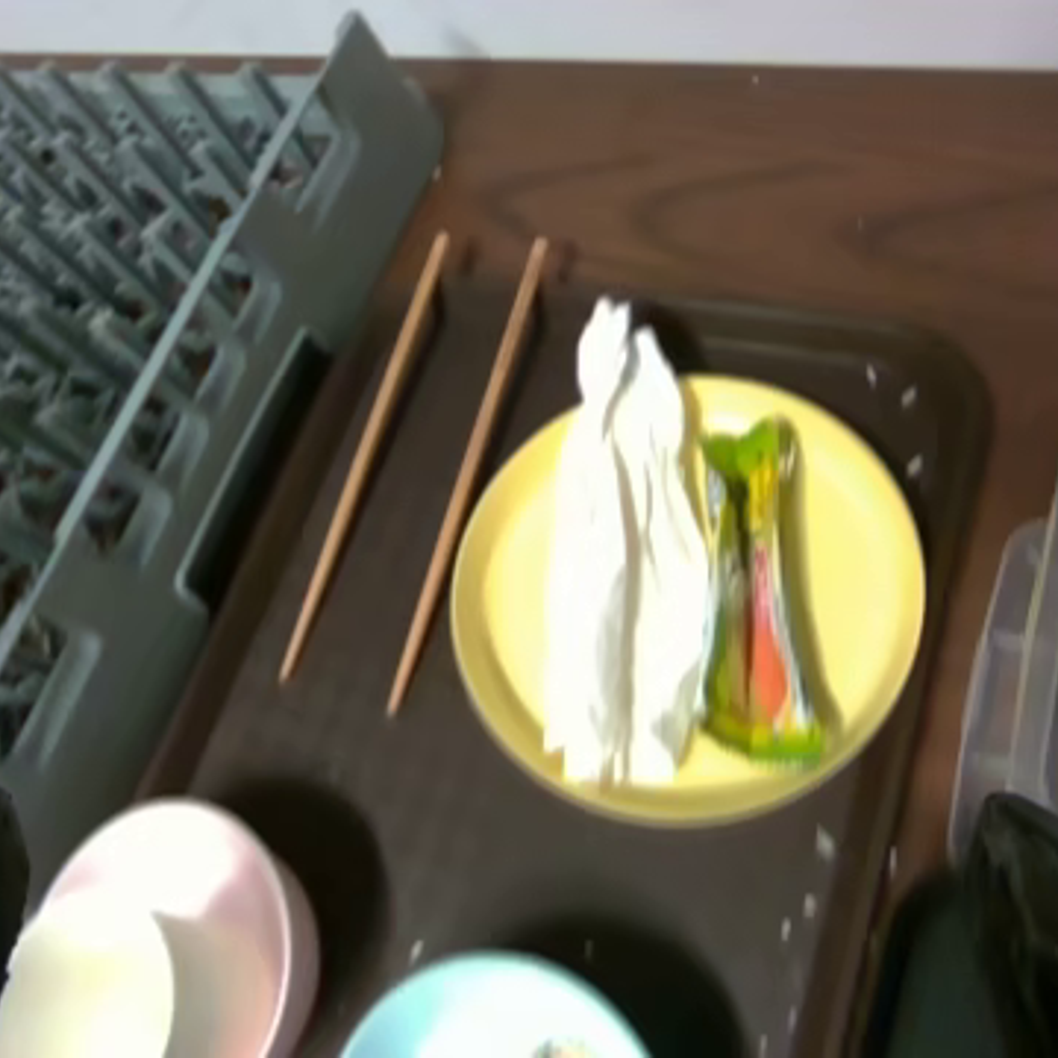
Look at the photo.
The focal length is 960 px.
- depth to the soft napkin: 37.3 centimeters
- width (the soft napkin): 6.1 centimeters
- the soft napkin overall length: 18.6 centimeters
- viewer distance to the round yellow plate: 36.0 centimeters
